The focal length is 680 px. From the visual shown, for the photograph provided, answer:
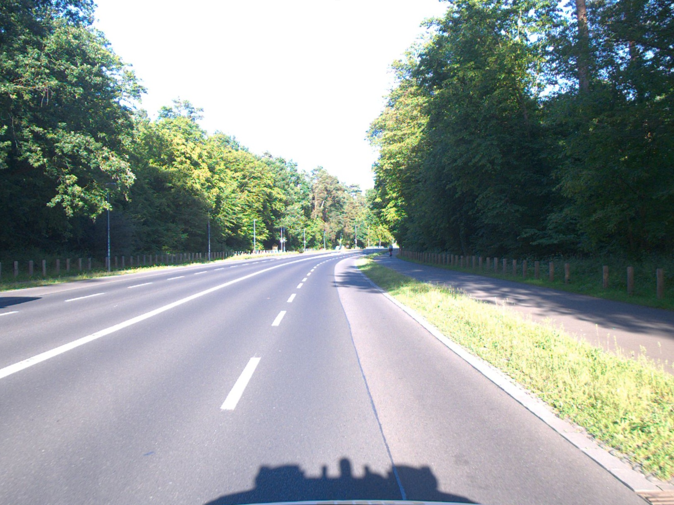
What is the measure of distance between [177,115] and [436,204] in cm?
4346

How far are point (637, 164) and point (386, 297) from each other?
10554 mm

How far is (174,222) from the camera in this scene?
6629 centimetres

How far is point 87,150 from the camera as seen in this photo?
34.5m

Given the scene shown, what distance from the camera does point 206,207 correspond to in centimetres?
7524

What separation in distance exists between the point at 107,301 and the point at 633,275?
14021 mm

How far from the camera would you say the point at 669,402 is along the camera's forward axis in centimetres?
646

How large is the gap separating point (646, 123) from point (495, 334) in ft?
37.0

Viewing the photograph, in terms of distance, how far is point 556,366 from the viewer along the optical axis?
8.25 meters

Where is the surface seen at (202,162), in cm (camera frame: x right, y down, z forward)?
(-1435, -916, 7243)

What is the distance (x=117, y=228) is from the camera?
49140 millimetres

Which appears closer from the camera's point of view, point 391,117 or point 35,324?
point 35,324

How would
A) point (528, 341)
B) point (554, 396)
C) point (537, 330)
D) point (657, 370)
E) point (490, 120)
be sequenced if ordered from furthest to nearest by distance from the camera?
point (490, 120) > point (537, 330) > point (528, 341) > point (657, 370) > point (554, 396)

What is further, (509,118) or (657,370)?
(509,118)

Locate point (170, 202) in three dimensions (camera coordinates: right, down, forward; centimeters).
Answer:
(-1699, -490, 6949)

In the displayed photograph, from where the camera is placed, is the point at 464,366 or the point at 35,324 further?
the point at 35,324

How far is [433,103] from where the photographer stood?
115 feet

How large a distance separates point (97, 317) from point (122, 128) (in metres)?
23.0

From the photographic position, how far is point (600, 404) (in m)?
6.57

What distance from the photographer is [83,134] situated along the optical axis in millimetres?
33109

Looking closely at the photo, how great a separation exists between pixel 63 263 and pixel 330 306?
28352 mm

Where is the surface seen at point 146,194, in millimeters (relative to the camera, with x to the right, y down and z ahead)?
(-17211, -5039, 61360)

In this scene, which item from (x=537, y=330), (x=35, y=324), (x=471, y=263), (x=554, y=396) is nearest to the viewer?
(x=554, y=396)
